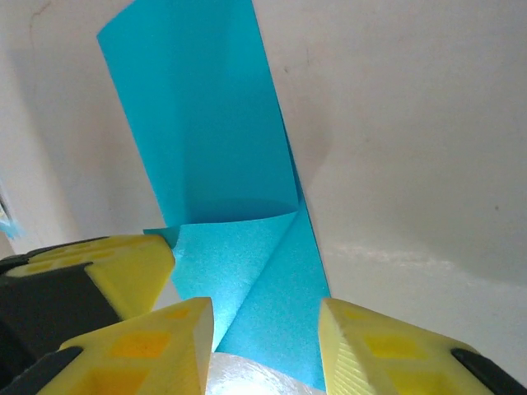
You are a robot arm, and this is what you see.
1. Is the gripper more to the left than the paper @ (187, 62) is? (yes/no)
No.
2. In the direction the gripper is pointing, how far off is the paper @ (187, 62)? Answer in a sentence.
Ignoring sideways offset, the paper @ (187, 62) is ahead of the fingertips along the gripper's pointing direction by 7.6 centimetres.
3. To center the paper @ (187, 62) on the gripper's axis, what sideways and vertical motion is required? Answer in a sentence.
To center the paper @ (187, 62) on the tool axis, the gripper moves 3.3 centimetres left and 6.2 centimetres up.
